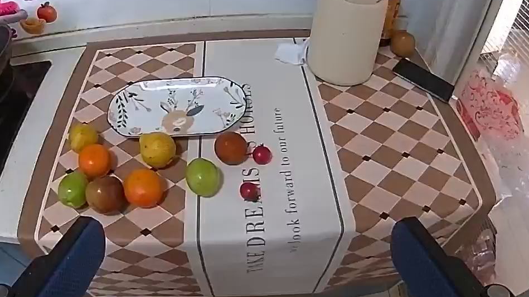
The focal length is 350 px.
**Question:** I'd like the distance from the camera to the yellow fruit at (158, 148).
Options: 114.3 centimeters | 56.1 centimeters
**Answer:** 56.1 centimeters

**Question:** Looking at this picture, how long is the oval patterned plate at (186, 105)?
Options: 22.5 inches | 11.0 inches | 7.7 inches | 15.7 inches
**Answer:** 11.0 inches

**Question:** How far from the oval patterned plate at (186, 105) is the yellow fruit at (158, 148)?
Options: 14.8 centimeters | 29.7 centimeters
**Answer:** 14.8 centimeters

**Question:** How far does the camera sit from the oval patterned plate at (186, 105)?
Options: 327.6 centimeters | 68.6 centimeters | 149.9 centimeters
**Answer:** 68.6 centimeters

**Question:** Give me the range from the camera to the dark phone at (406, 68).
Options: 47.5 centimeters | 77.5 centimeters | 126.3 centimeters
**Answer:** 77.5 centimeters

